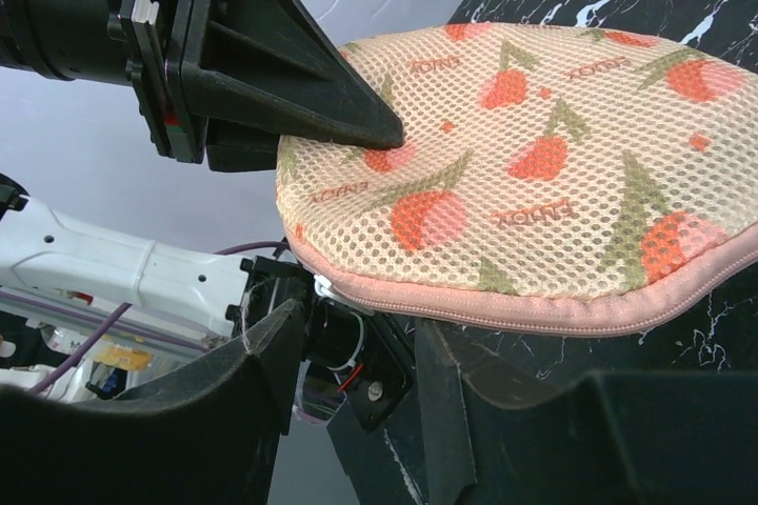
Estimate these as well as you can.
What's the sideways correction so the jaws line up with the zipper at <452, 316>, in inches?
Right by 1.1 in.
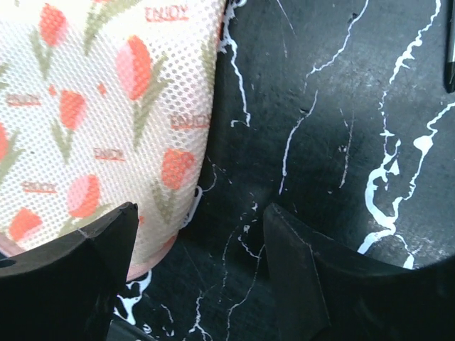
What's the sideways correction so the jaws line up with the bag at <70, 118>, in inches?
Left by 2.8 in.
